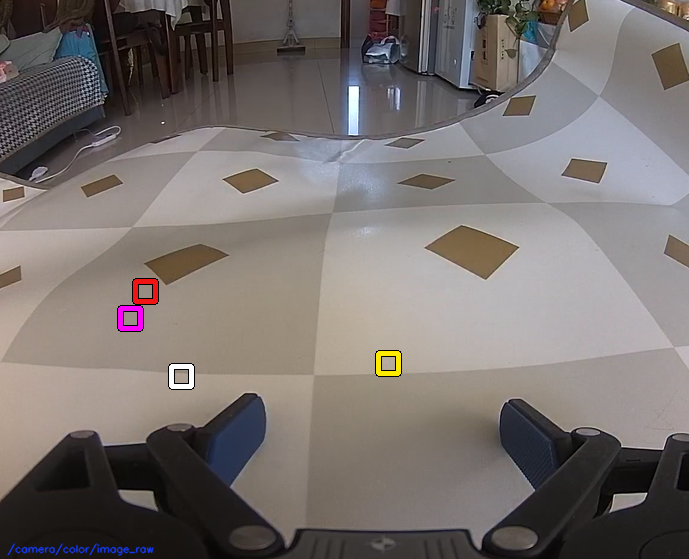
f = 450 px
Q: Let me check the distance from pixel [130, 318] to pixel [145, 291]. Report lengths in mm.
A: 23
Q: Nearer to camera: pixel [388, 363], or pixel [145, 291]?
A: pixel [388, 363]
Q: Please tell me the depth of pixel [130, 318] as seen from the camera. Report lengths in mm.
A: 215
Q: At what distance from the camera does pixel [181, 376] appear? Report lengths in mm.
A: 182
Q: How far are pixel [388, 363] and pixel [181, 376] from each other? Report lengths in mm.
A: 90
